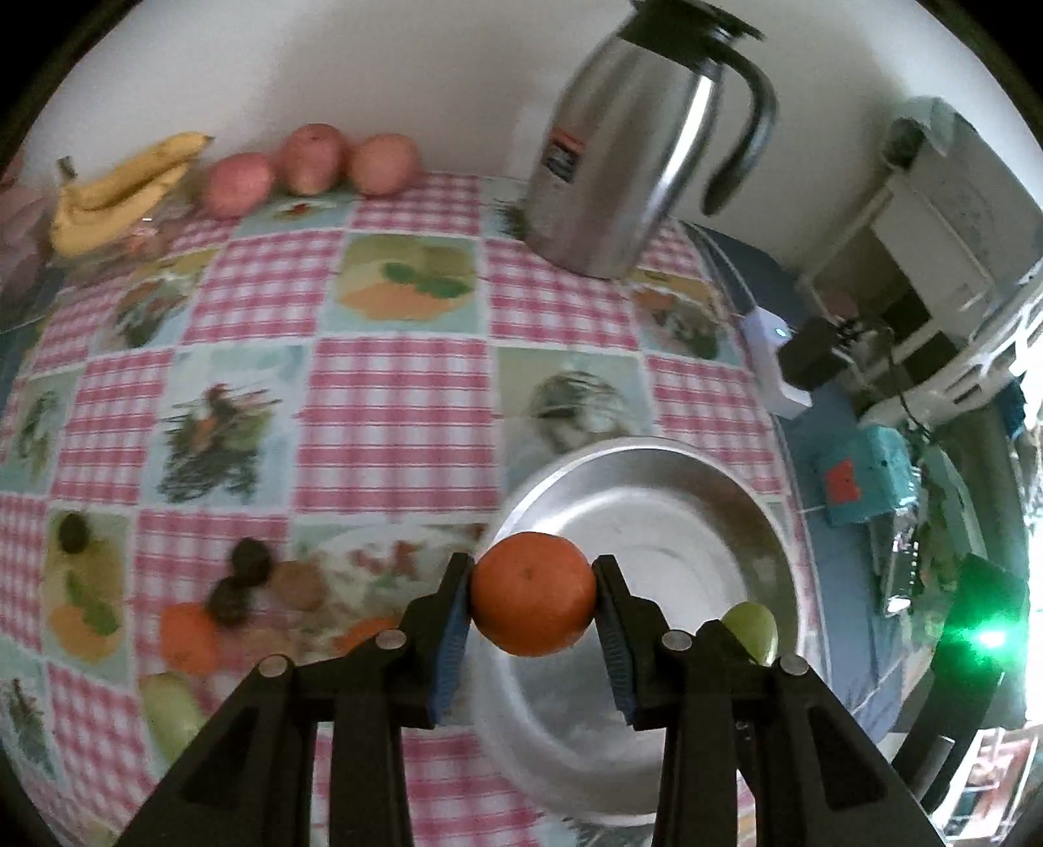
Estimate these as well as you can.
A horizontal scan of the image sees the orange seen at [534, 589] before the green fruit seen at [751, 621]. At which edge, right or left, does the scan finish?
right
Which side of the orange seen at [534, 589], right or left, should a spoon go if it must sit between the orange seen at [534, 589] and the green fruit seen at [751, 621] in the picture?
right
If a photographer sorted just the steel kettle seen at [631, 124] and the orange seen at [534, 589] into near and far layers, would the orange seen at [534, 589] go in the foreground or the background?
the foreground
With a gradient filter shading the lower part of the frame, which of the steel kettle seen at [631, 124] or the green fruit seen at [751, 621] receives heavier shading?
the green fruit
